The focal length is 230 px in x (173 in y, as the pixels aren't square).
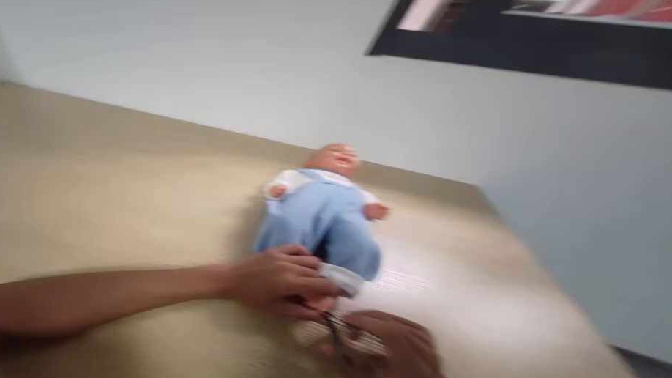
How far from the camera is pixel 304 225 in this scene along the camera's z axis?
321 millimetres

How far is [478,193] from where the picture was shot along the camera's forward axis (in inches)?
32.91

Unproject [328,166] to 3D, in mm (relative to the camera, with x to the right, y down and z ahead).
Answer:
(-16, -61, 511)

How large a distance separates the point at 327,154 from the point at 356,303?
0.55 metres

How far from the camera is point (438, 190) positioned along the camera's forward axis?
0.78 m

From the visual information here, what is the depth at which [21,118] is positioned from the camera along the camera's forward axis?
0.35 metres

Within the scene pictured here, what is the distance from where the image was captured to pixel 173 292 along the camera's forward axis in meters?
0.19

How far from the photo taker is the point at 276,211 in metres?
0.33

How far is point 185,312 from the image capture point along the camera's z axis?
19.3 centimetres

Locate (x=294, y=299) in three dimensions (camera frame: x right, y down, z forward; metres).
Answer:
(-0.042, 0.165, 0.256)

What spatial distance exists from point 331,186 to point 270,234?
0.550 feet

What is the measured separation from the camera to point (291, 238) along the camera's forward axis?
0.30 m

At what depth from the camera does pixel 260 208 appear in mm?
404

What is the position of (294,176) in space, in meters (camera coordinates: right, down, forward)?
(-0.076, -0.035, 0.462)
